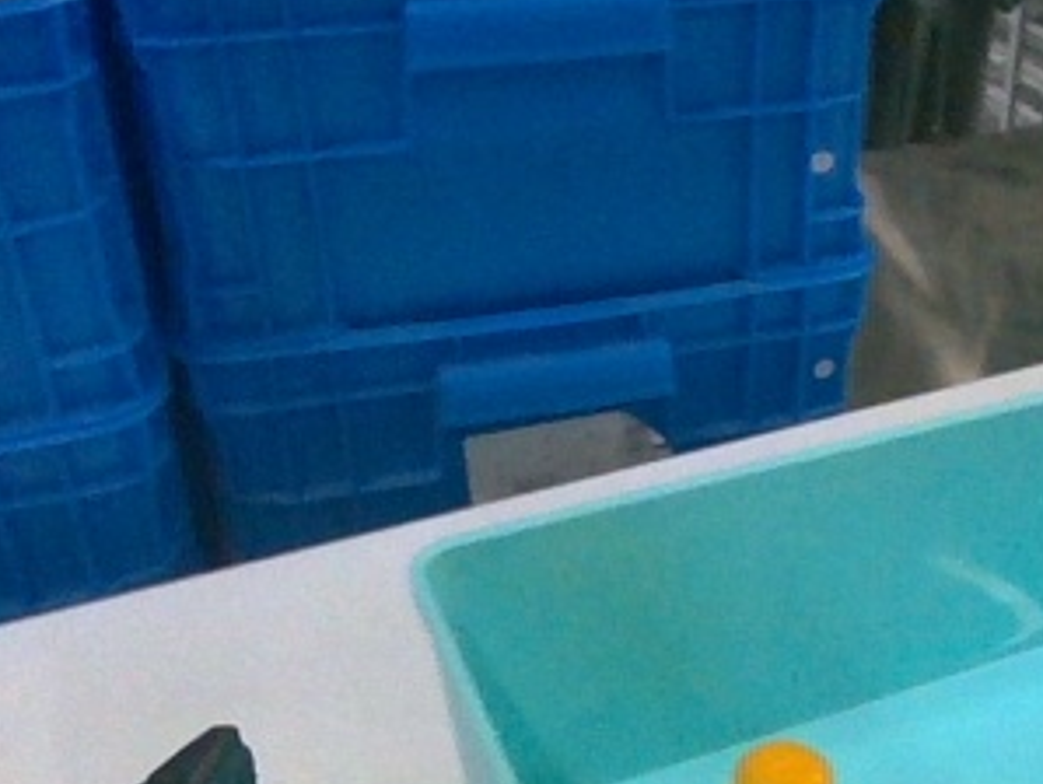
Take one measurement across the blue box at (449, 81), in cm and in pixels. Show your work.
Physical size ≈ 30.2 cm
Opposite edges: (143, 124), (871, 23)
Size in the image = √((871 − 143)² + (124 − 23)²) = 735 px
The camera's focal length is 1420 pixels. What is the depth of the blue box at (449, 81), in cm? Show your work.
Distance = focal length × physical size ÷ size in the image = 1420 × 30.2 ÷ 735 = 58.3 cm
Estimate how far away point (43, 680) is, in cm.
48.3
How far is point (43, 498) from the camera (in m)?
0.54
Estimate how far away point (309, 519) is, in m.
0.64
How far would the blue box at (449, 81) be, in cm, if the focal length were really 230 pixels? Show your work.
Distance = focal length × physical size ÷ size in the image = 230 × 30.2 ÷ 735 = 9.5 cm
